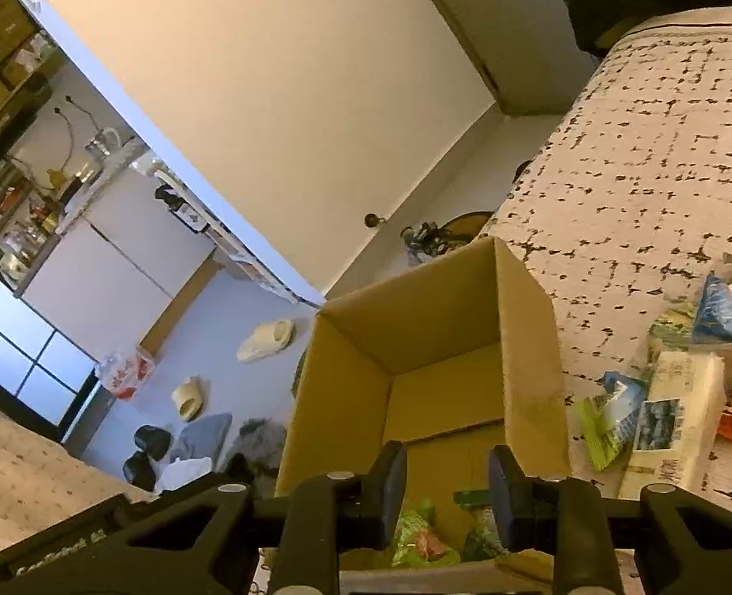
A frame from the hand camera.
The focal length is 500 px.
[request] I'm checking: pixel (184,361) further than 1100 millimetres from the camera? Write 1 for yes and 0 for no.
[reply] 1
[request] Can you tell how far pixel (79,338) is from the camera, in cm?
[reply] It's 213.3 centimetres away.
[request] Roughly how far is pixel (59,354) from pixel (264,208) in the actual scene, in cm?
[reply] Roughly 203.5 centimetres in a straight line.
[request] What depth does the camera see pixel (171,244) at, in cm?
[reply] Around 229.8 centimetres.
